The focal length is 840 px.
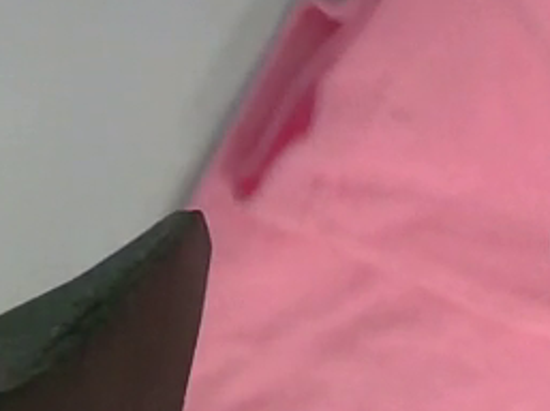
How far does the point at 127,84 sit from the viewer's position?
0.694 ft

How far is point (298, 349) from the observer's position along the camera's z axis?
0.241m

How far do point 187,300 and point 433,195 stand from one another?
0.102 metres

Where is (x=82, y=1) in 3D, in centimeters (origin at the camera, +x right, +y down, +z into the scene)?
(-4.5, -4.9, 20.3)

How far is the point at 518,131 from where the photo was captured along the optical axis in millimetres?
219

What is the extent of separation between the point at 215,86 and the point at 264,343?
7.4 cm

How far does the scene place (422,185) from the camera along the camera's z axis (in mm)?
222

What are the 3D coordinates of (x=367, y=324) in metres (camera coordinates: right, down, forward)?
(0.026, 0.033, 0.239)

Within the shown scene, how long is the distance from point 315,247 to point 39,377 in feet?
0.485

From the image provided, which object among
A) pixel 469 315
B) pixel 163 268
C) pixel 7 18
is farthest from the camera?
pixel 469 315

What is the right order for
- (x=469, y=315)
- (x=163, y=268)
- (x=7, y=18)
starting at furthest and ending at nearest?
(x=469, y=315), (x=7, y=18), (x=163, y=268)

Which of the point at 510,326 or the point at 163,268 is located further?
the point at 510,326

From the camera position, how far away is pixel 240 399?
9.67 inches

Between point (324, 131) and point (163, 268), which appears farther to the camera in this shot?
point (324, 131)

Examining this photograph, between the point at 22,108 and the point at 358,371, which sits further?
the point at 358,371

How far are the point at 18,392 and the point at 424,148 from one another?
0.508 feet

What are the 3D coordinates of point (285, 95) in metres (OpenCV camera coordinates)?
(0.003, -0.028, 0.212)

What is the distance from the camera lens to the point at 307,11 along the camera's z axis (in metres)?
0.207

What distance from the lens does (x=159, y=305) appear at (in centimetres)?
12.4

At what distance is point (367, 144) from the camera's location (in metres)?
0.217

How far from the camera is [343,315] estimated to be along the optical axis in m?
0.238

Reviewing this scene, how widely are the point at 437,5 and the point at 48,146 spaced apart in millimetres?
103

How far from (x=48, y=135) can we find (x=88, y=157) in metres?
0.011
